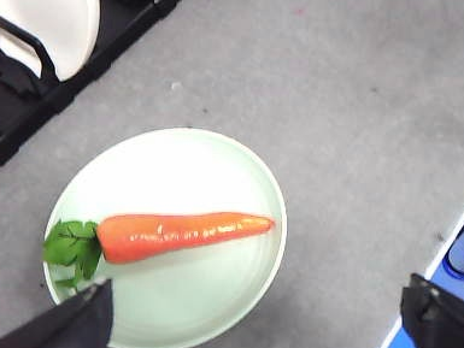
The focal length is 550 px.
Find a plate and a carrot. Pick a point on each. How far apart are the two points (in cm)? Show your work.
Plate: pixel (176, 298), depth ≈ 44.0 cm
Carrot: pixel (125, 237), depth ≈ 43.1 cm
Difference across the image ≈ 6.3 cm
Depth difference = 44.0 − 43.1 = 0.9 cm
Total distance = √(difference across the image² + depth difference²) = √(6.3² + 0.9²) = 6.4 cm
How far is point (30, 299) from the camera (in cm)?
45.2
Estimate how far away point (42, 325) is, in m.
0.104
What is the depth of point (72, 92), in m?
0.550
